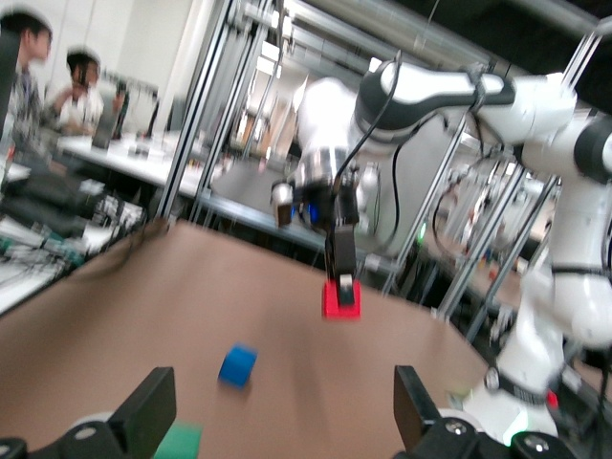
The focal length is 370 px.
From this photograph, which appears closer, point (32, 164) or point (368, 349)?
point (368, 349)

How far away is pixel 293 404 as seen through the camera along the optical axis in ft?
2.233

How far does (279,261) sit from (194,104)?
0.613 m

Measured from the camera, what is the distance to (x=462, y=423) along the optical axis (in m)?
0.104

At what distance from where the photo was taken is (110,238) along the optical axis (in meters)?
1.037

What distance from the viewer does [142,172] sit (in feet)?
6.276

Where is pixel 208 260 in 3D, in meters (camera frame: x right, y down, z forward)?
(-0.307, 0.083, 1.135)

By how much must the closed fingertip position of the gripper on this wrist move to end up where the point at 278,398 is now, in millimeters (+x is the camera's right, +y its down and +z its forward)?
(-45, 241, 515)

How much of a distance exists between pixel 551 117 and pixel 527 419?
1.972 ft

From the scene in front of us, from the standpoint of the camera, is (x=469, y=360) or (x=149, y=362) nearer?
(x=149, y=362)

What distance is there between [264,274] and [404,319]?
524 millimetres

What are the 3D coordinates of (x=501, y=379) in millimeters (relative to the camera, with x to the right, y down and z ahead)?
(426, 322, 813)

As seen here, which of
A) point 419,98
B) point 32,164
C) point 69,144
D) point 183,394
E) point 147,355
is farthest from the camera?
point 69,144

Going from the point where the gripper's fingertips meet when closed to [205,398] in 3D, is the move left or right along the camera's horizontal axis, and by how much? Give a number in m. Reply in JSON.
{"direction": "left", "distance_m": 0.161}

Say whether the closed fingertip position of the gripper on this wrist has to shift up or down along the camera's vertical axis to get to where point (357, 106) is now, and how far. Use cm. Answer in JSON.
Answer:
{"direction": "up", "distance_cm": 26.1}

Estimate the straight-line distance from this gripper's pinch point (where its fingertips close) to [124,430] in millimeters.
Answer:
69

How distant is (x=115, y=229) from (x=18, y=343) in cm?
57.2

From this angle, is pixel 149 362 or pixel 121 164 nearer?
pixel 149 362

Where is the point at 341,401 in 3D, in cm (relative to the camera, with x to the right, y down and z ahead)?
(6.6, 33.7, 74.2)

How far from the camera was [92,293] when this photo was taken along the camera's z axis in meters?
0.759

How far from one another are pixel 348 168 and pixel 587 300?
0.530 metres

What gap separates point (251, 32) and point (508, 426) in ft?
4.214

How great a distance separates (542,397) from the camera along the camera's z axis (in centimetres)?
78.0

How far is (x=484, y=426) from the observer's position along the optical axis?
792 millimetres

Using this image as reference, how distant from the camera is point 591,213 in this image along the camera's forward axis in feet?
2.265

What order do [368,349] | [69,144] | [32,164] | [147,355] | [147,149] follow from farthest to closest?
[147,149] > [69,144] > [32,164] > [368,349] > [147,355]

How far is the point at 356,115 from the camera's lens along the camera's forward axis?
59.2 cm
